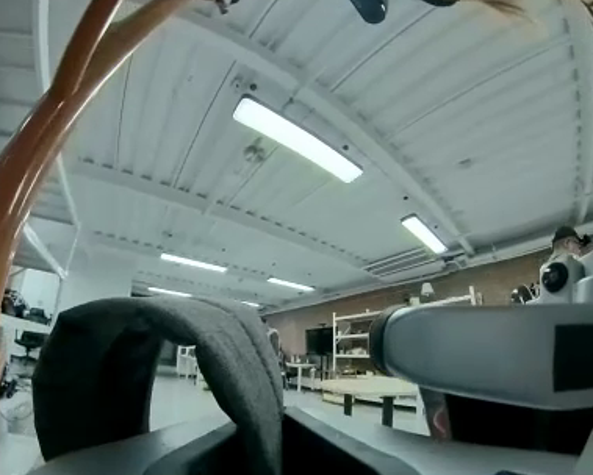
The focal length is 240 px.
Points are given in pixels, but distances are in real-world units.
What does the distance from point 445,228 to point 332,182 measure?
201.2cm

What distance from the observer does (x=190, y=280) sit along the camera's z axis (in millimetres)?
4364

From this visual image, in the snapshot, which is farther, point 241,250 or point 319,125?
point 241,250

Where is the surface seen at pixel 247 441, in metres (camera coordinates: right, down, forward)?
(-0.016, 0.068, 0.060)

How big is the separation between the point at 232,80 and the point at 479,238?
13.381ft

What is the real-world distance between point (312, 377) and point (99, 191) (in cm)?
471.1

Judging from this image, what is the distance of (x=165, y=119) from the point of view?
74.05 inches

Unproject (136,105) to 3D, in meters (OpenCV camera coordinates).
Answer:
(-1.274, -1.181, 1.698)

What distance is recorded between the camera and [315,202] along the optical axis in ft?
9.957

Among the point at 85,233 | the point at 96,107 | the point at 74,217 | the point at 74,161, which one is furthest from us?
the point at 85,233

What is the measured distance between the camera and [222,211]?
2.997 meters

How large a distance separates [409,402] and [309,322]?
249.0 centimetres

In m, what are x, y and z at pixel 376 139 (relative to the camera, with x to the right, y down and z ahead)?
(0.676, -0.848, 2.014)

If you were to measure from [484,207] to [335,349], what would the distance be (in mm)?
3426

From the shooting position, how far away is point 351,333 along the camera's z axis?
4.271m

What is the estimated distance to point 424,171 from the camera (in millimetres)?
2484

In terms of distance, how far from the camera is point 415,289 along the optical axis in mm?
4224

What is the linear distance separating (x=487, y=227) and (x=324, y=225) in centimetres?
261.6

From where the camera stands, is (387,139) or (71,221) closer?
(71,221)

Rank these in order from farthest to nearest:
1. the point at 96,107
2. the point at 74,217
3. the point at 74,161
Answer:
the point at 74,161 > the point at 96,107 > the point at 74,217

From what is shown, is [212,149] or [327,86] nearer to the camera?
[327,86]

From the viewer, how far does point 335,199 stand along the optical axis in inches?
117.50

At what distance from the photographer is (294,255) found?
415.3 cm
